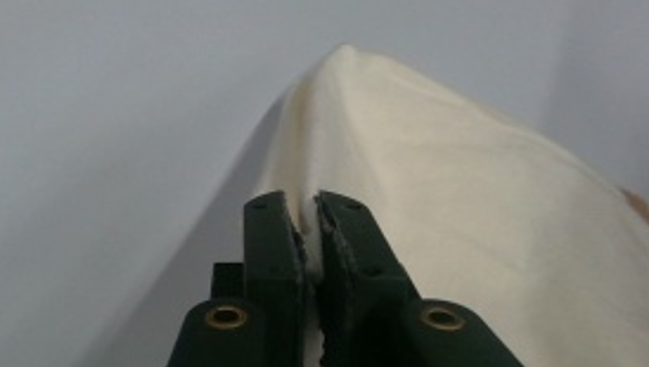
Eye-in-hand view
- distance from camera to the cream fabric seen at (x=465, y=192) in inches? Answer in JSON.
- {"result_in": 7.6}
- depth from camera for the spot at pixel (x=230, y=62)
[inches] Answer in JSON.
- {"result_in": 8.5}
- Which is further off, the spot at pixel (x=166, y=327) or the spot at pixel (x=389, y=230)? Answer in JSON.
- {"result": "spot at pixel (x=389, y=230)"}
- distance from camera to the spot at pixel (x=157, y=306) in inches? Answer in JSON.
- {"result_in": 5.8}
